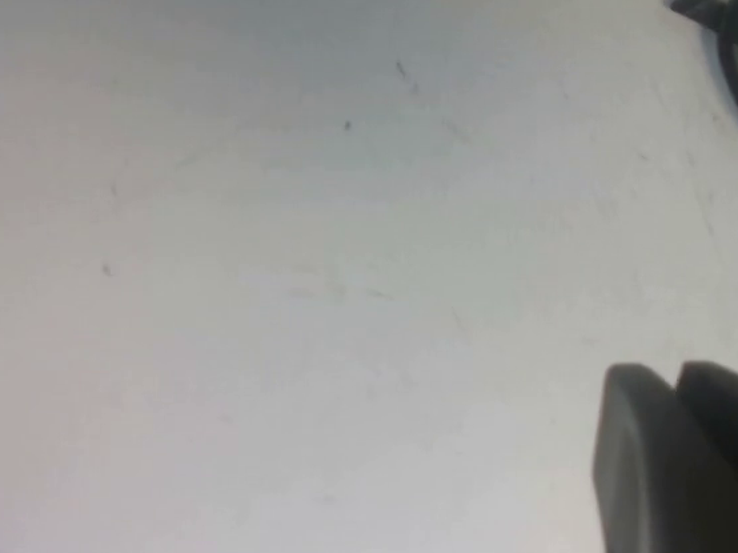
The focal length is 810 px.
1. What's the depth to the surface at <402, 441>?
Close to 26.6cm.
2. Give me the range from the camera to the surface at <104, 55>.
26.8cm or so.
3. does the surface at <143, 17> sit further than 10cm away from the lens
yes
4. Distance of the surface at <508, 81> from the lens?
The camera is 25.8cm from the surface at <508, 81>.
